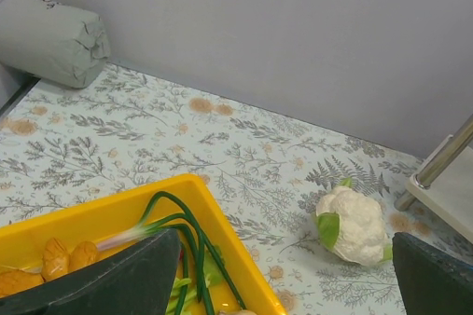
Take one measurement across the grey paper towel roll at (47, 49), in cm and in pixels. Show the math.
True size ≈ 10.4 cm
Edges: (40, 76), (60, 4)
Size in the image = √((60 - 40)² + (76 - 4)²) = 75 px
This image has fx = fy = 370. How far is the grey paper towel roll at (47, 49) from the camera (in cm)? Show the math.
Distance from the camera = focal length × true size / size in the image = 370 × 10.4 / 75 = 51.3 cm
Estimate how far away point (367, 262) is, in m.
0.472
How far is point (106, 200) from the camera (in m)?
0.393
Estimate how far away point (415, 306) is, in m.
0.125
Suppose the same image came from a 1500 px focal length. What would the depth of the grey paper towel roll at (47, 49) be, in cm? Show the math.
Distance from the camera = focal length × true size / size in the image = 1500 × 10.4 / 75 = 208.0 cm
